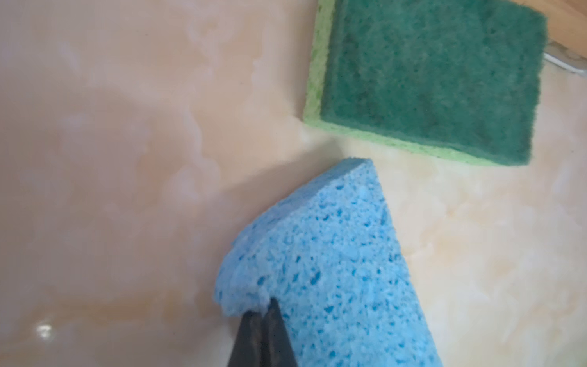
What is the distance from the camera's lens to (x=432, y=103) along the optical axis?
0.366 feet

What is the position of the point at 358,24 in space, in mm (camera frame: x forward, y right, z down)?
(93, 23, -53)

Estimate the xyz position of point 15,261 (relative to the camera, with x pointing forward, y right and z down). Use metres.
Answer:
(0.071, -0.084, 0.022)

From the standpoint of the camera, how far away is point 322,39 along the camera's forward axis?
0.098m

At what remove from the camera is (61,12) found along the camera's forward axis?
0.070 metres

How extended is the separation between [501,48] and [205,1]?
0.131 meters

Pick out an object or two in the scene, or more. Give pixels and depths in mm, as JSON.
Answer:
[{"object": "light blue sponge", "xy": [333, 274], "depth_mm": 100}]

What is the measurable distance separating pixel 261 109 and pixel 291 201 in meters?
0.035

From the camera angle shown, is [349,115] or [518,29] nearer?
[349,115]

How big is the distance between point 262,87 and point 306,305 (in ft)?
0.251

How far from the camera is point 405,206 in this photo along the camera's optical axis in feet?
0.449

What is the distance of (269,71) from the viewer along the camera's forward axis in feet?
0.330

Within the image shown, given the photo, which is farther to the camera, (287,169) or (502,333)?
(502,333)

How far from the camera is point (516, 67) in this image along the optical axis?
0.434ft

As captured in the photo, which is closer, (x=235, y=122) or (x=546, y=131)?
(x=235, y=122)

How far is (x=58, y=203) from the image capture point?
0.074 m

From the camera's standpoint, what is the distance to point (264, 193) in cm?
10.4
